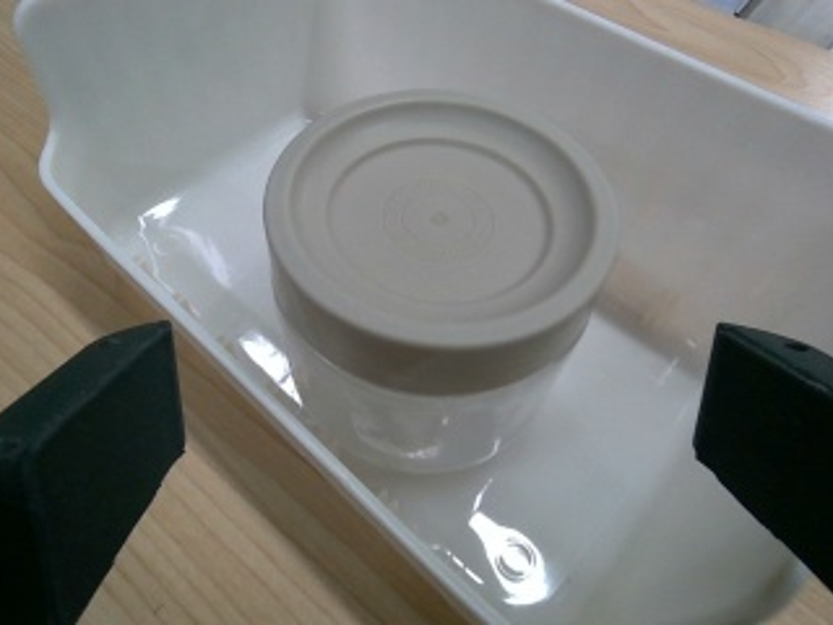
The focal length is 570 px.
Q1. Which lies at a shorter distance from the camera: the white plastic tub or the round off-white lid? Answer in JSON.
A1. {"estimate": "round off-white lid"}

Q2. Do you know how wide the round off-white lid is? Measure in inches. Answer in JSON.
A2. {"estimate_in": 2.9}

